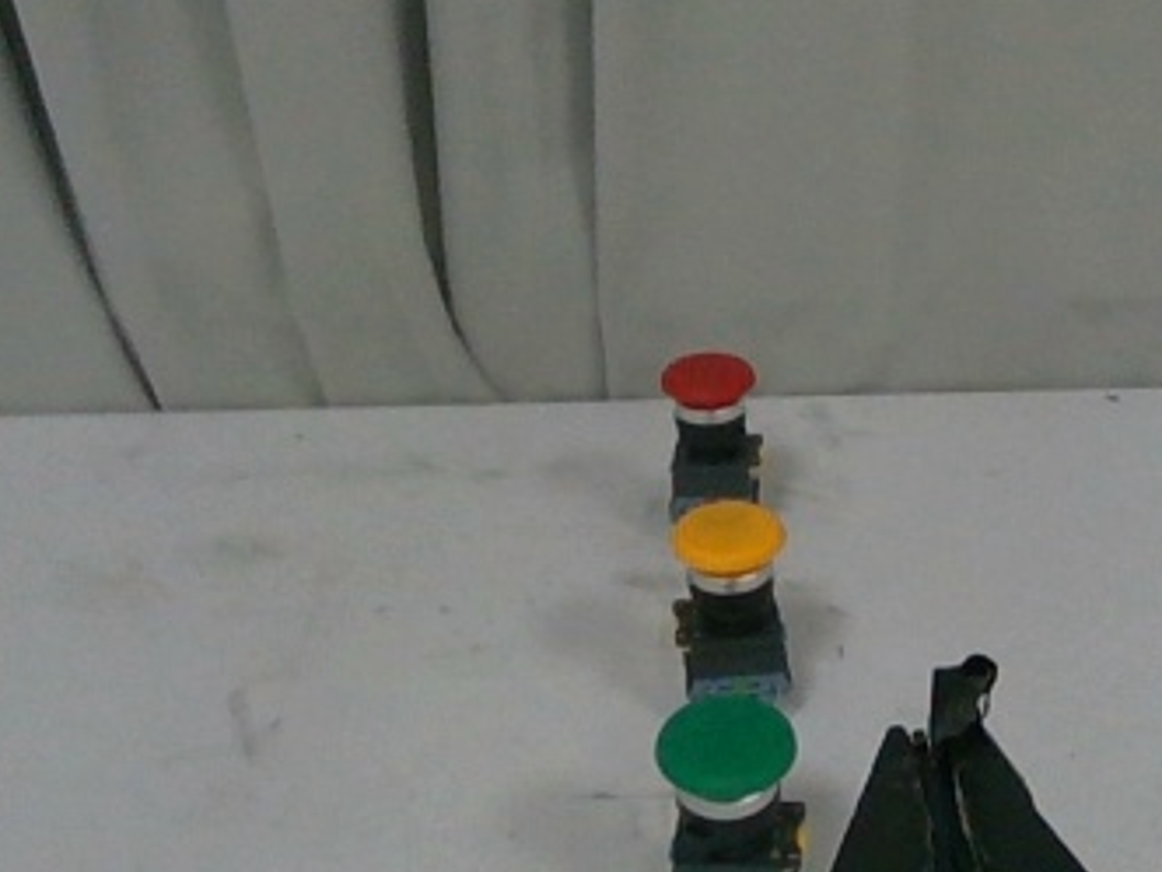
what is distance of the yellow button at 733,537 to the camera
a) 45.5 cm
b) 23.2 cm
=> a
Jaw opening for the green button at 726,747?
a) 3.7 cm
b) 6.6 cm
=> a
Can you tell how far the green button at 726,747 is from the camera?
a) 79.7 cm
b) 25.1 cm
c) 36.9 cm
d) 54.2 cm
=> c
